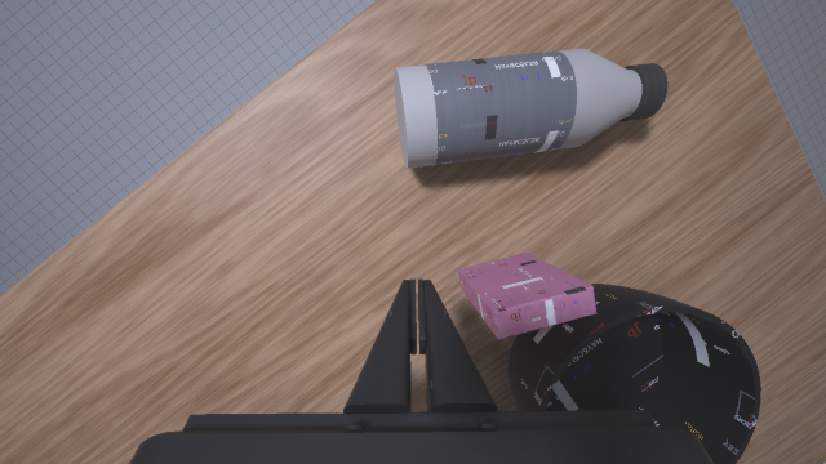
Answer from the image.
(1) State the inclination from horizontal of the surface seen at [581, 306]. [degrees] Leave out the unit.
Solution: 0
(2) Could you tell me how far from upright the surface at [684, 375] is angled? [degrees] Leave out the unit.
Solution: 9
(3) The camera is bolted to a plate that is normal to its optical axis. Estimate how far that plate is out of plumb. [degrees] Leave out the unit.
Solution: 79
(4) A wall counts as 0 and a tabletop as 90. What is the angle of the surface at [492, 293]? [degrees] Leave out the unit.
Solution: 0
